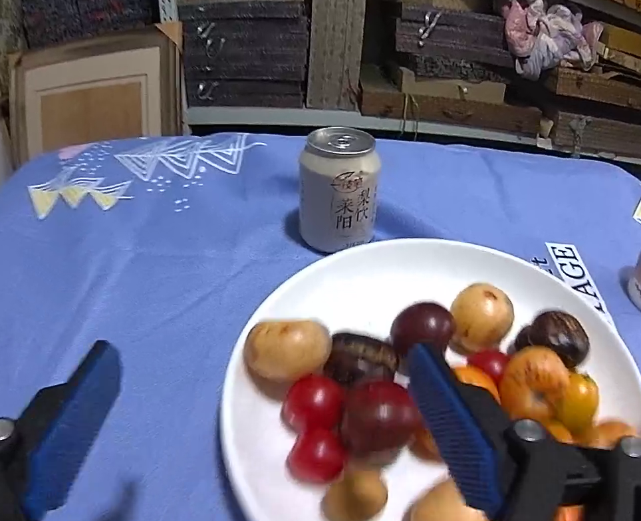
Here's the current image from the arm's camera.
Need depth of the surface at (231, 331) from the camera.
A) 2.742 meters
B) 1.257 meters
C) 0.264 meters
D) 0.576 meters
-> C
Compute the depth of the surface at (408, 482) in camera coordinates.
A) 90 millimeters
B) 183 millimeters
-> B
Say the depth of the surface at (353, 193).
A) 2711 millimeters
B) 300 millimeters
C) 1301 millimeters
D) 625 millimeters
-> B
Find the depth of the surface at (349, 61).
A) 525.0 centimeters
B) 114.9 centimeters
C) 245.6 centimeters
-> B
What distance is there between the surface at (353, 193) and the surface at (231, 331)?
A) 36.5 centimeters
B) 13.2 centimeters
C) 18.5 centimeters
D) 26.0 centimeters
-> B
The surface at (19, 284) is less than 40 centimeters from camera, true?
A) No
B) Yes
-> B
